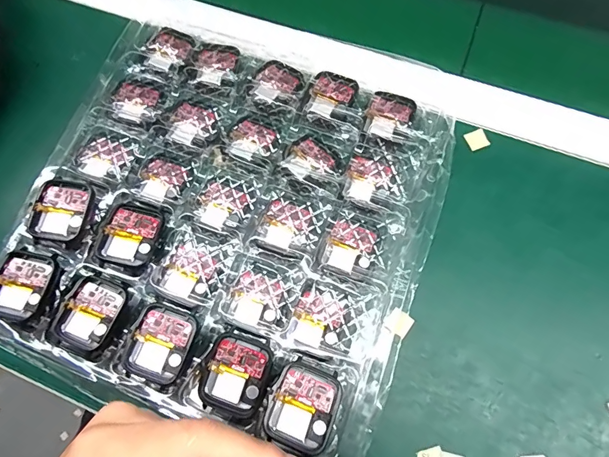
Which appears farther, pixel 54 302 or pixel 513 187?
pixel 513 187

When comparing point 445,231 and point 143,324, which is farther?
point 445,231

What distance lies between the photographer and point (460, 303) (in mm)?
265

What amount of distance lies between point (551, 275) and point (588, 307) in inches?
1.18

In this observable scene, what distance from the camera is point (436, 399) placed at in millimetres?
243

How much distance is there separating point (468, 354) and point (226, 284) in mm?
166

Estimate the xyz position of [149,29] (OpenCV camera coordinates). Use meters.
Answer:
(-0.131, -0.167, 0.311)

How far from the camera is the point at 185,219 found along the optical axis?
258 mm

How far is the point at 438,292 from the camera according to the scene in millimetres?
267

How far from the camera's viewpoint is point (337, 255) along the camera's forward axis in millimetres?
257

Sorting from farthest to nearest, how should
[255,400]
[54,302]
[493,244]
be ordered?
1. [493,244]
2. [54,302]
3. [255,400]

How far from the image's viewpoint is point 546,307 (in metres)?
0.26

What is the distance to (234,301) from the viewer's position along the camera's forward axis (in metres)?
0.24

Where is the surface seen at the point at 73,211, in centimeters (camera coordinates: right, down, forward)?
(-16.0, -1.2, 25.1)

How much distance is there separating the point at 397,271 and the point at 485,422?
0.356 ft

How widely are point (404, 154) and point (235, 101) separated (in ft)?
0.44

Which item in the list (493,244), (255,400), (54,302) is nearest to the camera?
(255,400)

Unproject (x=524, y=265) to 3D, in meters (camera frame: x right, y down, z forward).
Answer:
(0.154, 0.026, 0.272)

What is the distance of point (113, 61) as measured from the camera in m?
0.29

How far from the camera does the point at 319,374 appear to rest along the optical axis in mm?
223

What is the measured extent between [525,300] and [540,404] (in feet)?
0.21

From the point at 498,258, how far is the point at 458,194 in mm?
54
